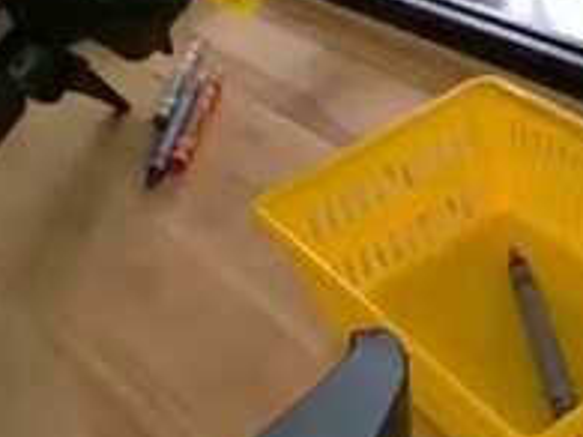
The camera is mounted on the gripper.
Query: Which one is less deep in the scene, the spot at pixel [61, 43] or the spot at pixel [124, 381]?
Result: The spot at pixel [124, 381].
Query: How far off is the spot at pixel [252, 411] from the spot at pixel [61, 43] (metres)?
Result: 0.214 m.
Query: Of the two, the spot at pixel [162, 106] and the spot at pixel [267, 342], which one is farther back?
Result: The spot at pixel [162, 106].
Query: Compute the depth of the spot at pixel [249, 330] in camera coordinates. Answer in metres.
Result: 0.383 m.
Query: Depth estimate for the spot at pixel [252, 411], please. Answer in metres.
Result: 0.350 m.
Query: Give me the depth of the spot at pixel [133, 414]. Answer in metres.
Result: 0.365 m.
Query: If I drew a straight line from the spot at pixel [162, 106] to the spot at pixel [133, 414], how long would it be (metres)?
Result: 0.216 m.
Query: What is the direct line distance between the spot at pixel [267, 342] and the spot at pixel [249, 330] (metres)?
Result: 0.011 m.
